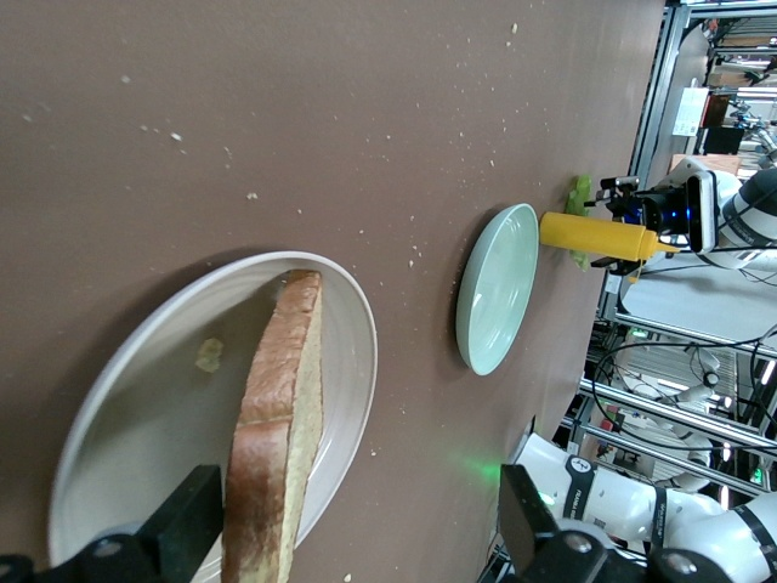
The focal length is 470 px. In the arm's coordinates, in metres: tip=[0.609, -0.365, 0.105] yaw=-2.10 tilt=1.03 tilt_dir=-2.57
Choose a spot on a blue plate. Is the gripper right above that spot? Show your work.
Blue plate: at (498, 279)
Where the gripper would land: (183, 376)
Gap right in the picture ~ 0.403 m
Gap up in the picture ~ -0.119 m, after correcting for the viewing angle (in raw pixels, the point is above the landing spot)
Picture right, in the arm's axes = (cos(yaw), sin(yaw)) = (cos(-2.10), sin(-2.10)) = (-0.505, -0.863)
Picture up, in the arm's axes = (-sin(yaw), cos(yaw)) = (0.863, -0.505)
Move = gap right * picture right + gap up * picture up = 0.403 * (-0.505, -0.863) + (-0.119) * (0.863, -0.505) = (-0.306, -0.288) m
Goal = tip + move = (0.609, -0.365) + (-0.306, -0.288) = (0.303, -0.653) m
Length of the move = sqrt((-0.306)**2 + (-0.288)**2) = 0.420 m
Lined up (within 0.02 m)? 0.420 >= 0.02, so no
